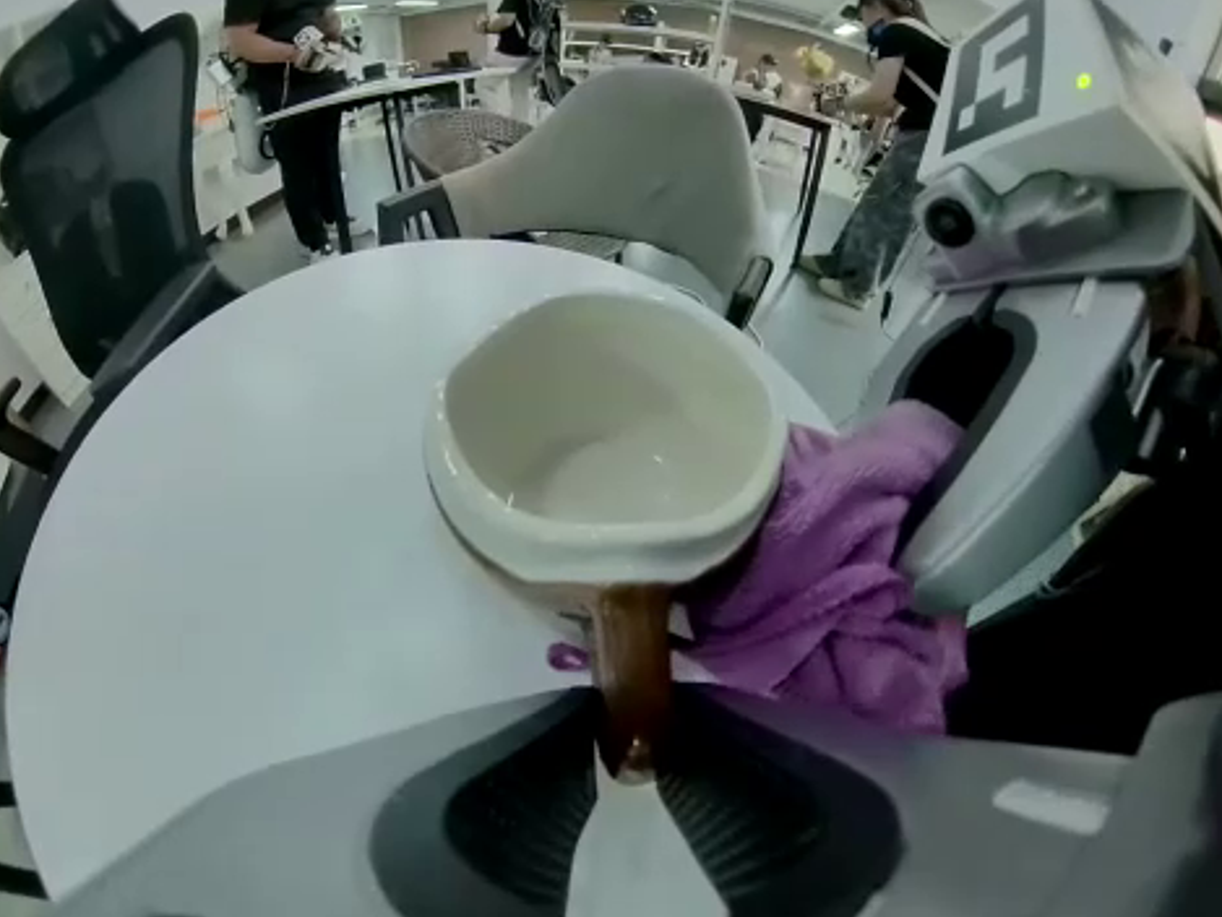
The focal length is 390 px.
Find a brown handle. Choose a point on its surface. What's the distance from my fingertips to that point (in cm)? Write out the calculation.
Where the fingertips would meet: at (639, 681), depth ≈ 11.0 cm
Brown handle: at (634, 613), depth ≈ 9.5 cm
Ahead = object depth − fingertip depth = 9.5 − 11.0 = -1.5 cm
Right of the fingertips ≈ -0.3 cm
Down from the fingertips ≈ -2.5 cm
Distance = √(ahead² + right² + down²) = √((-1.5)² + (-0.3)² + (-2.5)²) = 2.9 cm
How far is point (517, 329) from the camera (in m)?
0.114
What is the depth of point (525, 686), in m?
0.125
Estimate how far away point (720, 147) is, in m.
0.460
